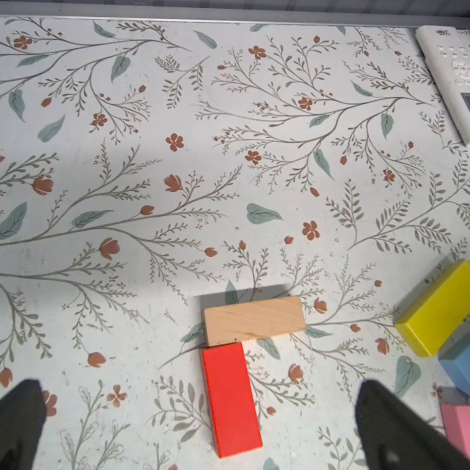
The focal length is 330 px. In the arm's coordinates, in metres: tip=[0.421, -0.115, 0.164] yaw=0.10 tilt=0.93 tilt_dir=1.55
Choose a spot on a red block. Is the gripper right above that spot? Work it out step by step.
Red block: pixel (231, 398)
Going straight down, the gripper lands at: (163, 384)
Error right in the picture ≈ 0.043 m
Error up in the picture ≈ -0.008 m
Picture right, in the arm's axes = (cos(yaw), sin(yaw)) = (cos(0.10), sin(0.10)) = (0.995, 0.100)
Picture up, in the arm's axes = (-sin(yaw), cos(yaw)) = (-0.100, 0.995)
Move = error right × picture right + error up × picture up = 0.043 × (0.995, 0.100) + (-0.008) × (-0.100, 0.995) = (0.044, -0.004) m
Goal = tip + move = (0.421, -0.115) + (0.044, -0.004) = (0.465, -0.119) m
Distance to move = √(0.044² + (-0.004)²) = 0.044 m
Lined up (within 0.02 m)? 0.044 ≥ 0.02, so no
